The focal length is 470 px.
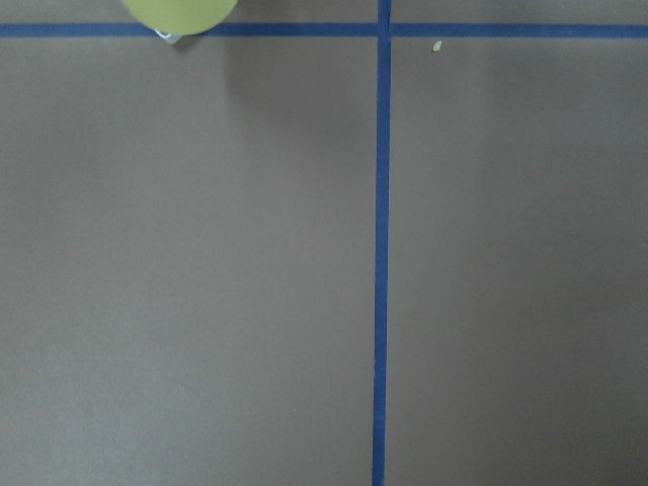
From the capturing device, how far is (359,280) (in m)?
0.360

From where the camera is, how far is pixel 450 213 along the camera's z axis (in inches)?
13.98

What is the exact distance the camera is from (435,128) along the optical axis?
1.139 ft

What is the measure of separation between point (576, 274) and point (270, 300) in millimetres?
236

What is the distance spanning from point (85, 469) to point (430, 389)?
282 mm

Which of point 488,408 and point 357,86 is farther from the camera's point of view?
point 488,408

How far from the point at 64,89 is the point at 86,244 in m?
0.113

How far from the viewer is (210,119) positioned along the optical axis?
0.343 meters

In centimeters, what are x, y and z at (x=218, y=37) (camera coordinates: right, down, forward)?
(-7.6, -14.8, 33.6)

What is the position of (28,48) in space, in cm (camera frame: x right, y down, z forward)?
(-21.1, -14.1, 33.4)

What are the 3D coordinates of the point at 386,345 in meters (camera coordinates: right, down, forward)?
(0.048, 0.078, 0.367)

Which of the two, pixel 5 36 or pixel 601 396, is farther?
pixel 601 396

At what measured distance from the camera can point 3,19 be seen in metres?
0.331

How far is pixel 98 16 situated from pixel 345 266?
0.252 metres

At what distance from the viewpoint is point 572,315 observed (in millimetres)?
367

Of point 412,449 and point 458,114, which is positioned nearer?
point 458,114

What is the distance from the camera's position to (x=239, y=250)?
0.355m

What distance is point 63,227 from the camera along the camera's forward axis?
350 millimetres

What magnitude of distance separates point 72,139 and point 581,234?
0.386 m

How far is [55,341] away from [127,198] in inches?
4.91

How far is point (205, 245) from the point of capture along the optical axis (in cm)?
35.4
